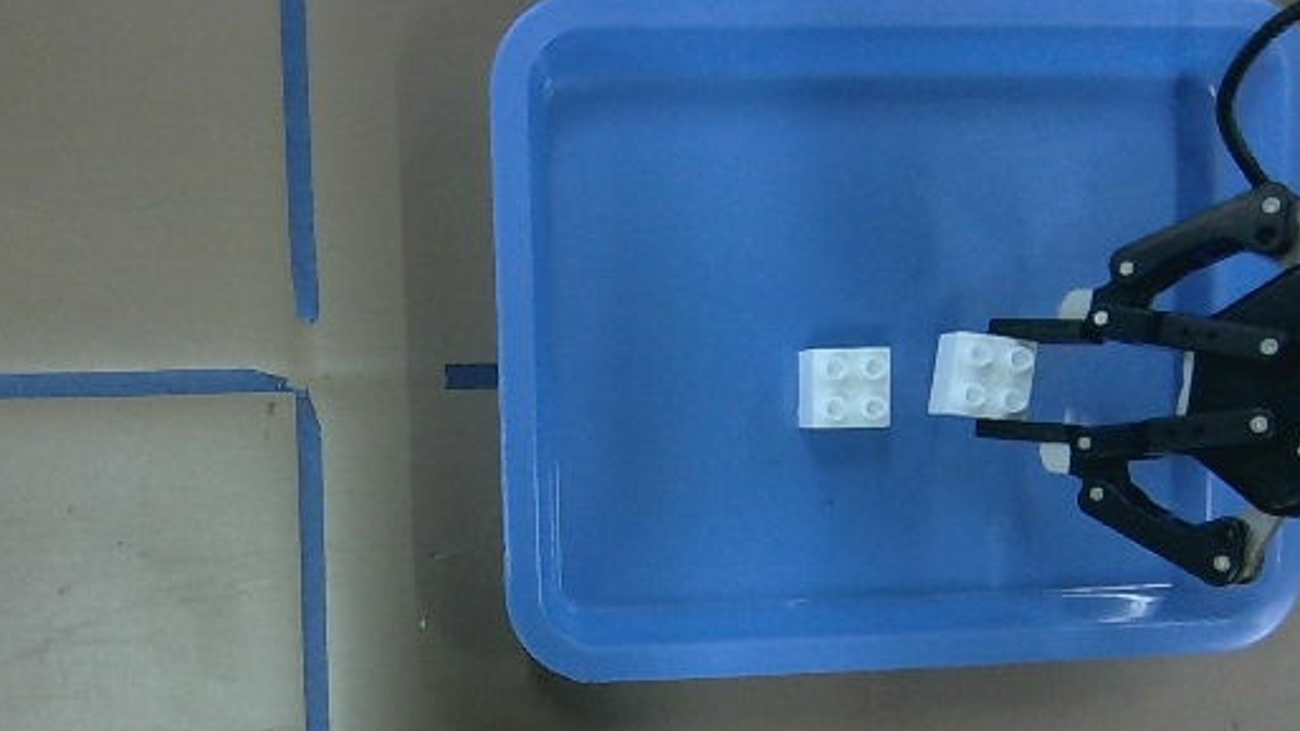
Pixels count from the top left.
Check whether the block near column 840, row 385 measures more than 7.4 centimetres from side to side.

no

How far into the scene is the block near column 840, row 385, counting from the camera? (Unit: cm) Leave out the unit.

47.5

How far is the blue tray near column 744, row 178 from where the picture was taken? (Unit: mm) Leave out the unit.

485

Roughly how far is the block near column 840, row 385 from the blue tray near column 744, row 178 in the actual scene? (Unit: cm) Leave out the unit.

9.5

